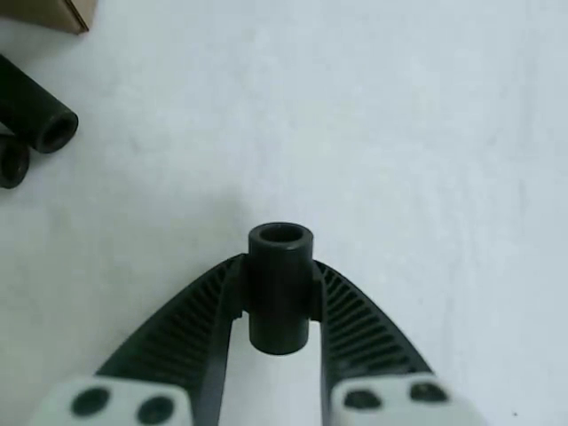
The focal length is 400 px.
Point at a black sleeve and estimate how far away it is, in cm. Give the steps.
Pixel: (280, 257)
Edges: (281, 354), (284, 223)
Size in the image = sqrt((284 - 281)^2 + (354 - 223)^2) = 131 px
Actual size: about 4.0 cm
Depth = focal length * actual size / size in the image = 400 * 4.0 / 131 = 12.2 cm
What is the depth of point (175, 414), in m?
0.07
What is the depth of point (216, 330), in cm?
9.6
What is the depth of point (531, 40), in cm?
17.1
